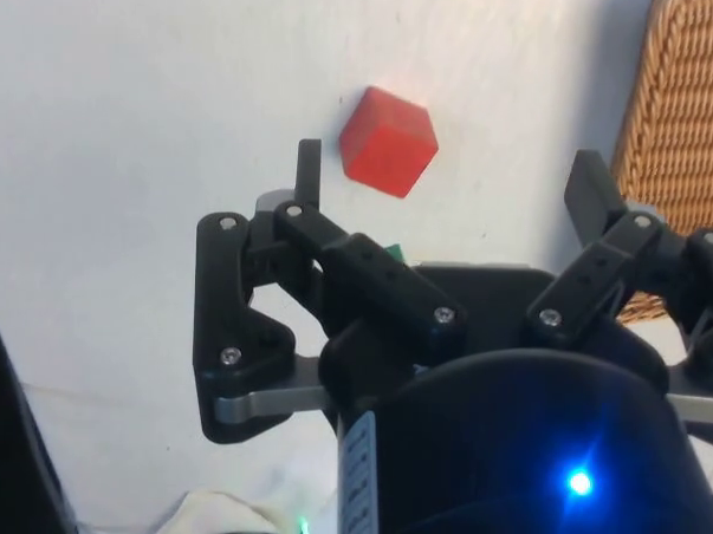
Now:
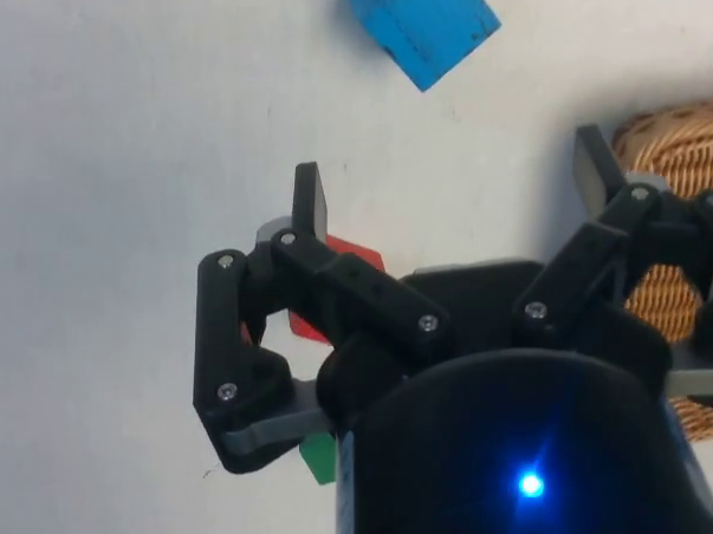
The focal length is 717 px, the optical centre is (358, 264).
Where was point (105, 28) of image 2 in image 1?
out of view
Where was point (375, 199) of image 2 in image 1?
[424, 53]
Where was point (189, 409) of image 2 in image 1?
hidden
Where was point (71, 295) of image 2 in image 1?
[149, 142]
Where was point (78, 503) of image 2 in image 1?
[150, 353]
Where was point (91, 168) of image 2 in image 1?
[170, 14]
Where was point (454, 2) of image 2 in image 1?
out of view
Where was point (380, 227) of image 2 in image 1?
[427, 83]
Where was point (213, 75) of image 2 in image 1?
out of view
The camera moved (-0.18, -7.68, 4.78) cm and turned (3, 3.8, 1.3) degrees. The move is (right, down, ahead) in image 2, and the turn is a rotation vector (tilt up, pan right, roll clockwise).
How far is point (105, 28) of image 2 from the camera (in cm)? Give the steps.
In image 1: out of view, so can't triangulate
Depth: about 36.1 cm
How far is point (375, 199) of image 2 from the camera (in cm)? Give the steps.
In image 1: (424, 53)
Lens distortion: small
Without the rotation = (424, 53) rotated by (-3, -3.8, -1.3) degrees = (371, 93)
Shift in y = 93 - 199 = -106 px
Pixels from centre = 93 - 264 = -171 px
Depth = (focal length * move down - pixels from centre * move ahead) / shift = (717 * (-7.68) - (-171) * 4.78) / (-106) = (-5506.56 - (-817.38)) / (-106) = -4689.18 / (-106) = 44.2 cm
